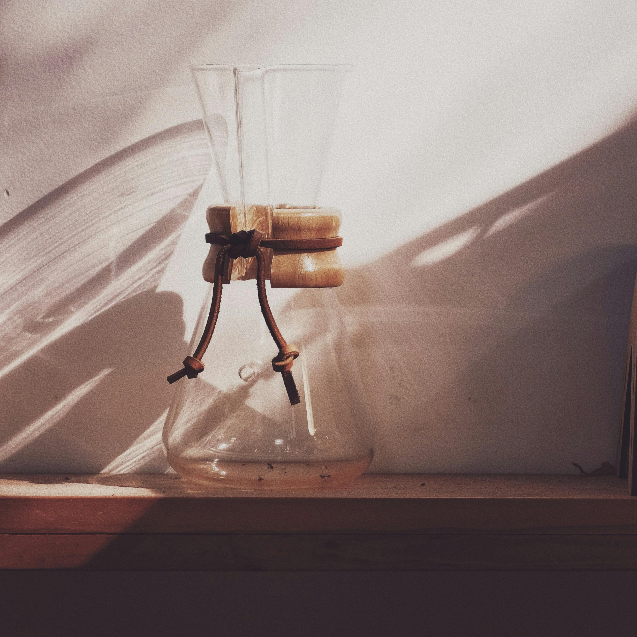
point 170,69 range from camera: 95.4 centimeters
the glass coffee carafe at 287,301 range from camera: 90.8 centimeters
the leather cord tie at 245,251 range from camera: 88.8 centimeters
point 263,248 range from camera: 89.0 centimeters
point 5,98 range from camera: 95.7 centimeters
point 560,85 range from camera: 94.9 centimeters
